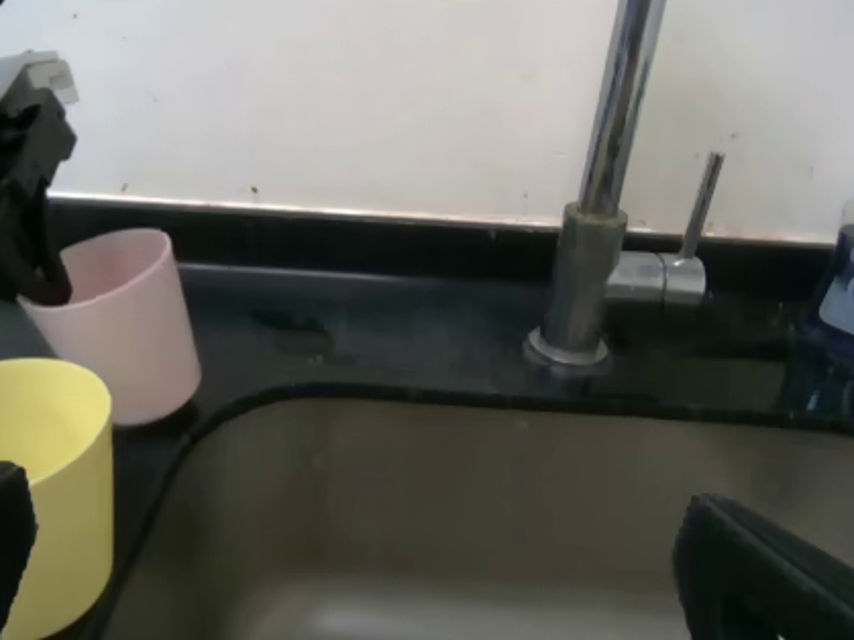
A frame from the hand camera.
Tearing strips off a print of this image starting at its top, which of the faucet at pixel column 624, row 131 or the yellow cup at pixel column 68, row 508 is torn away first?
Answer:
the faucet
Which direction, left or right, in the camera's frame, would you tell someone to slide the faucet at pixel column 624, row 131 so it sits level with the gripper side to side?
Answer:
left
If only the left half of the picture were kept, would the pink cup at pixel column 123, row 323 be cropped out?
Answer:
no
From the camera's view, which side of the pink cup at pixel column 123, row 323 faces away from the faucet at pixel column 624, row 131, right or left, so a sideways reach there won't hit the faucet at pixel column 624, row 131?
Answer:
left
